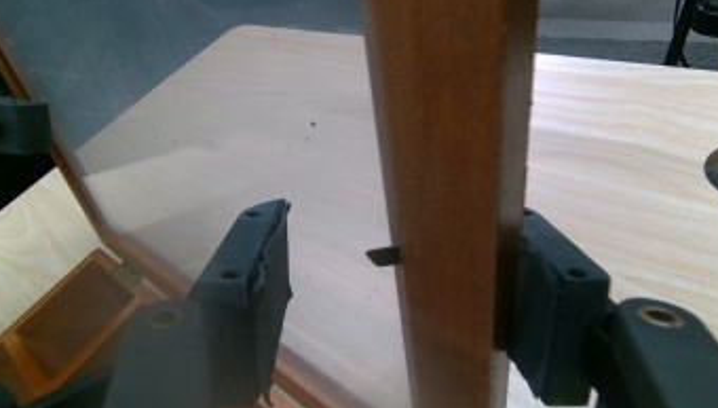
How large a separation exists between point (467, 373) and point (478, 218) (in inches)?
1.33

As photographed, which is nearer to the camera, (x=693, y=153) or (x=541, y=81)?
(x=693, y=153)

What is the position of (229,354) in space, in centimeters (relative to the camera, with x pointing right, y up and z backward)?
(-2.0, -2.3, -7.1)

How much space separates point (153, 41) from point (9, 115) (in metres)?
0.121

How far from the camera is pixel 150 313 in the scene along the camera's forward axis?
0.206 ft

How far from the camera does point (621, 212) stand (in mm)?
254

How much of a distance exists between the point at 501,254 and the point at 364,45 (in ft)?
0.115

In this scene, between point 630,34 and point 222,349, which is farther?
point 630,34

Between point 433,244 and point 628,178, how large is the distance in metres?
0.244

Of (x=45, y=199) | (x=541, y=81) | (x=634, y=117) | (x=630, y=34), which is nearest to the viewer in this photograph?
(x=634, y=117)

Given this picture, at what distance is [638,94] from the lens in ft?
1.016

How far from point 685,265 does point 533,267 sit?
0.197 metres

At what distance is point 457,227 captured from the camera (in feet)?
0.217

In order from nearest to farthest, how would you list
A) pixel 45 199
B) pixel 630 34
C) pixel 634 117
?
pixel 634 117, pixel 45 199, pixel 630 34

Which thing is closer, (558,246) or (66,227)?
(558,246)

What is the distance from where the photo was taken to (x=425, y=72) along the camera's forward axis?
0.187 ft

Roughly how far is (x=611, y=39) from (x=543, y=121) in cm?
129.3

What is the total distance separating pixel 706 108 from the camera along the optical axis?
0.285 meters

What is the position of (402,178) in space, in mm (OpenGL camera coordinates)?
(6, 4, -69)

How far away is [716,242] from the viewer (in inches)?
8.97

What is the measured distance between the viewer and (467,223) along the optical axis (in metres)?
0.065

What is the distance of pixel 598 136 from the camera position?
0.966 feet

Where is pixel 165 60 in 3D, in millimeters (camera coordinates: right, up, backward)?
(-51, 38, -120)
